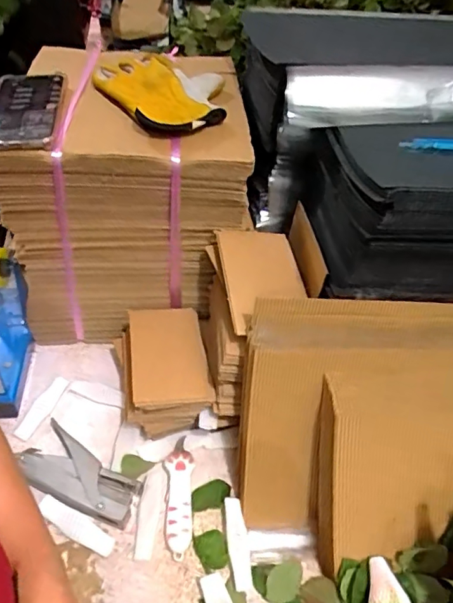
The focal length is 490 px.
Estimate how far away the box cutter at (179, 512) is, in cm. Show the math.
Opposite edges: (179, 450), (179, 561)
Real size parallel to the image plane: about 12.4 cm
Size in pixels = 561 - 450 = 111 px
Distance = focal length * real size / size in pixels = 490 * 12.4 / 111 = 54.7 cm
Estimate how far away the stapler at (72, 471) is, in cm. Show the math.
Opposite edges: (21, 451), (124, 527)
Real size parallel to the image plane: about 14.3 cm
Size in pixels = sqrt((124 - 21)^2 + (527 - 451)^2) = 128 px
Distance = focal length * real size / size in pixels = 490 * 14.3 / 128 = 54.7 cm
